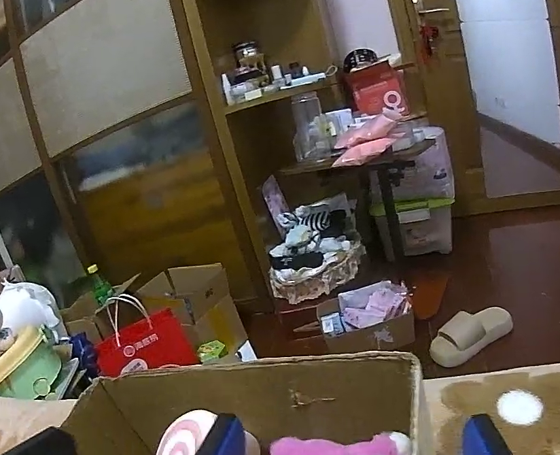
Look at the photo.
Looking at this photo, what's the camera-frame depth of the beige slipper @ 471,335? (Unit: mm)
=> 909 mm or so.
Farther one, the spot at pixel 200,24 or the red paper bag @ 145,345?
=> The spot at pixel 200,24 is further away.
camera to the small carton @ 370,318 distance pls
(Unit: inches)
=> Approximately 41.1 in.
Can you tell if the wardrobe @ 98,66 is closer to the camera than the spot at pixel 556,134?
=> Yes.
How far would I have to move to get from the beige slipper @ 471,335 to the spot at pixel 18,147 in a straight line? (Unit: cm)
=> Straight line: 172.1 cm.
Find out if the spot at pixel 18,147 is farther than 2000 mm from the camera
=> No.
